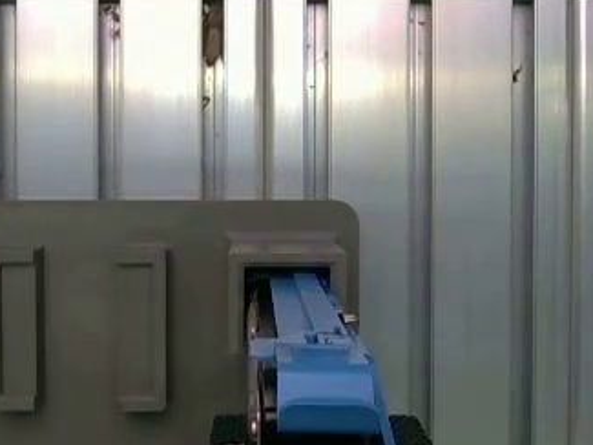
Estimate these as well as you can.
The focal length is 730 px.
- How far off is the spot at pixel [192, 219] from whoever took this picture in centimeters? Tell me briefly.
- Around 27.0cm.
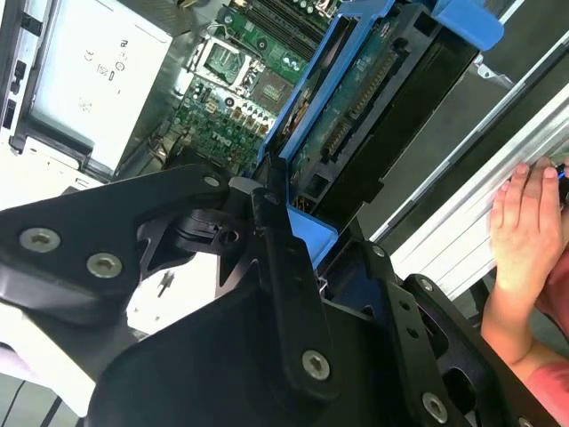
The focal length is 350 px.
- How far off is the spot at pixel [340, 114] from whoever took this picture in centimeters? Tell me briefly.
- Around 12.5cm.
